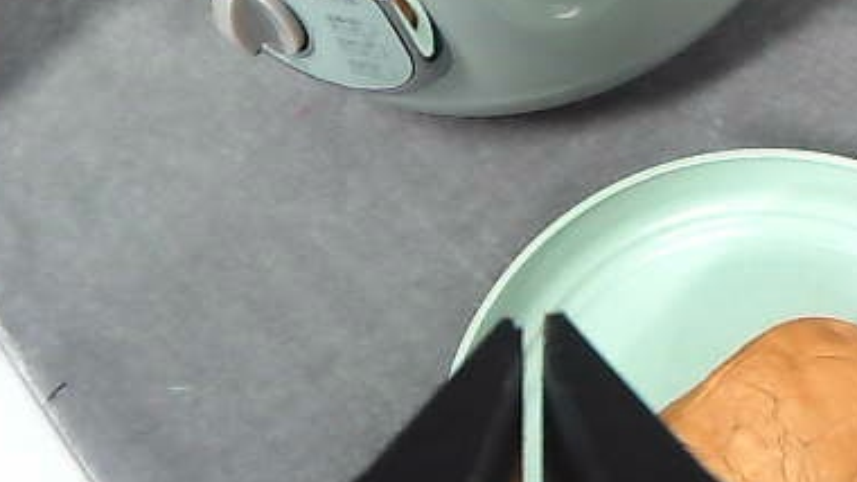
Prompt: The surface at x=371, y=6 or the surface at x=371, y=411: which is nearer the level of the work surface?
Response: the surface at x=371, y=411

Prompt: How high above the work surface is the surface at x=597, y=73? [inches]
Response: 1.4 in

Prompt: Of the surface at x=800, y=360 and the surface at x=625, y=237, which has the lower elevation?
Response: the surface at x=625, y=237

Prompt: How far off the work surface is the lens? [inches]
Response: 13.2 in

